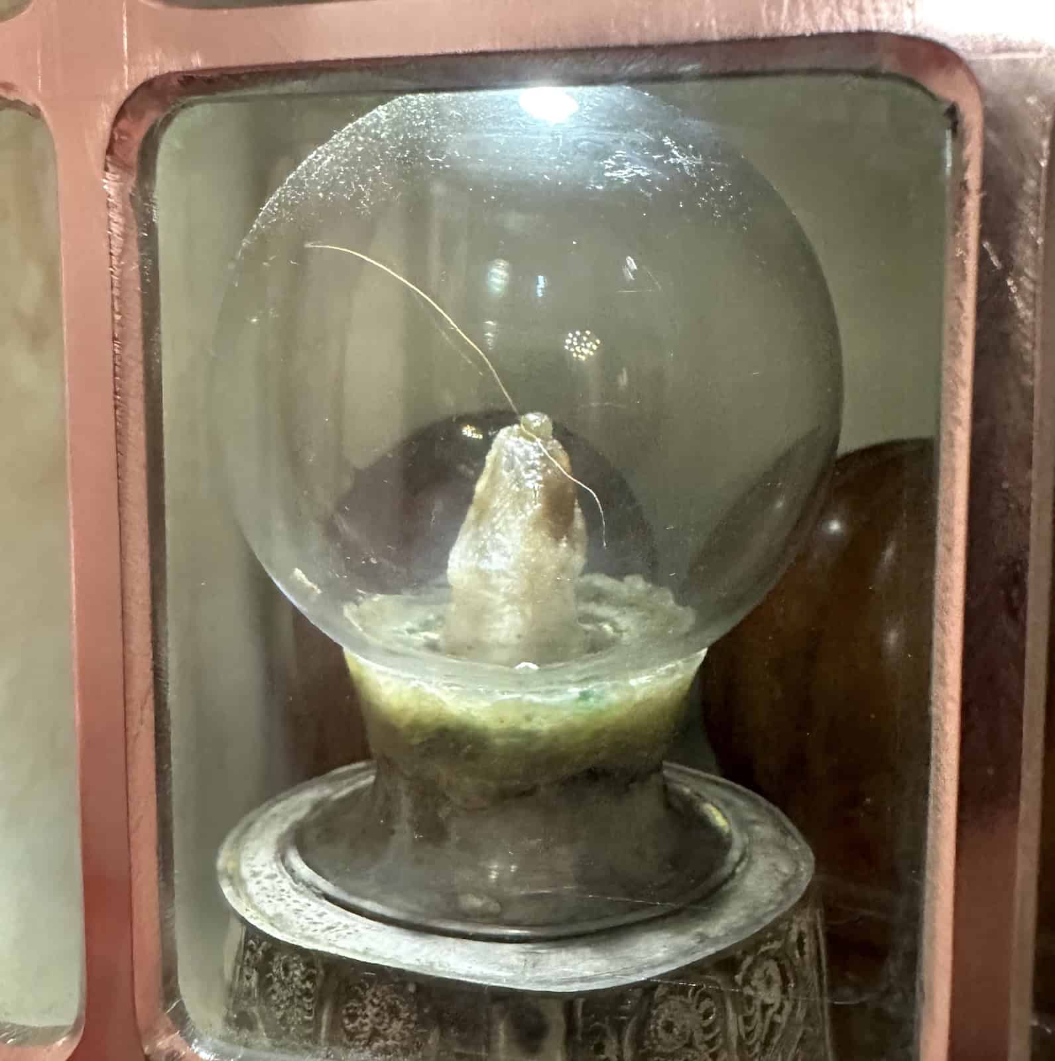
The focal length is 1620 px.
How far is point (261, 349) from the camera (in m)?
0.208
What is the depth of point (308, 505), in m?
0.211
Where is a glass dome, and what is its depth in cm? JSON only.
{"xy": [533, 380], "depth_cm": 20.4}
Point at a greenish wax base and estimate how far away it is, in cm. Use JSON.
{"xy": [520, 726], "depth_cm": 20.3}
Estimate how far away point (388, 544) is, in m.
0.211
